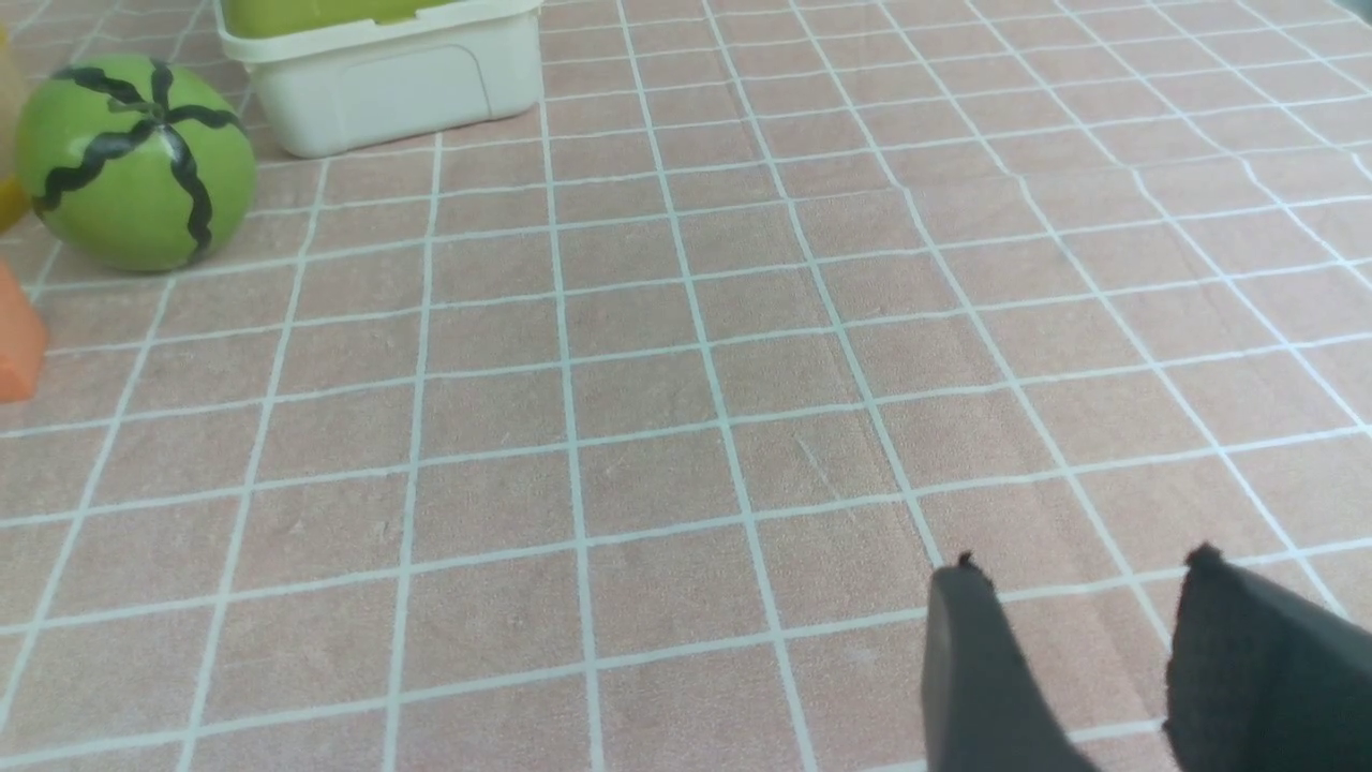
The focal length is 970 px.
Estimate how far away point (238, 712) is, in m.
0.24
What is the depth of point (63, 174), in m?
0.33
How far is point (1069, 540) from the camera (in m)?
0.26
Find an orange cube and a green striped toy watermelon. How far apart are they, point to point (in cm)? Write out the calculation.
Orange cube: pixel (16, 342), depth ~ 32.0 cm
Green striped toy watermelon: pixel (134, 160), depth ~ 33.2 cm
Offset across the image ~ 7.0 cm
Depth offset = 33.2 - 32.0 = 1.2 cm
Total distance = sqrt(offset across the image**2 + depth offset**2) = sqrt(7.0**2 + 1.2**2) = 7.1 cm
